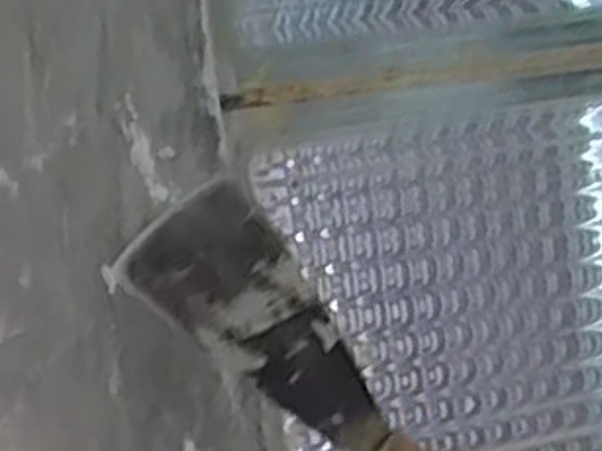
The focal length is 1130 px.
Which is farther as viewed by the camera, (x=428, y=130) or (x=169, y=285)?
(x=428, y=130)

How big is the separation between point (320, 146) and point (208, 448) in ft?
0.524

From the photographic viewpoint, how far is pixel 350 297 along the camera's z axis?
449 millimetres

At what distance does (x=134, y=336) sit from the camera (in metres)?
0.318

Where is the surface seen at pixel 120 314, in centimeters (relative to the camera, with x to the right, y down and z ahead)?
(-5.1, 2.5, 31.6)

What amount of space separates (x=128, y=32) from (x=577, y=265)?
0.774 feet

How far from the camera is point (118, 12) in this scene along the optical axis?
1.017 ft

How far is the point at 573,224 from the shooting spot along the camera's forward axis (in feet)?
1.541

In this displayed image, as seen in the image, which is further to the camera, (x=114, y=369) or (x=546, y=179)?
(x=546, y=179)

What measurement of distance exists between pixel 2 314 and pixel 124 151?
2.21 inches

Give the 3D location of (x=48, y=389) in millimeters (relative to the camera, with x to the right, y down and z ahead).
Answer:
(-71, 46, 312)

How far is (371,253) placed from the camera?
0.454m

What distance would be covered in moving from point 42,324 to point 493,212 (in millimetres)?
220

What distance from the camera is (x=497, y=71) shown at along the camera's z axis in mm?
464

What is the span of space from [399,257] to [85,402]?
0.177m

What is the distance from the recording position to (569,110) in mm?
467

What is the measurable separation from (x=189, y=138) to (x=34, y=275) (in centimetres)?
5.8

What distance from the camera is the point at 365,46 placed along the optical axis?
0.457 meters

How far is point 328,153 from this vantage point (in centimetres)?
45.1

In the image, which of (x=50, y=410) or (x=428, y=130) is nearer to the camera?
(x=50, y=410)

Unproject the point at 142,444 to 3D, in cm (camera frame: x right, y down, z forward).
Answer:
(-4.6, 6.3, 32.0)
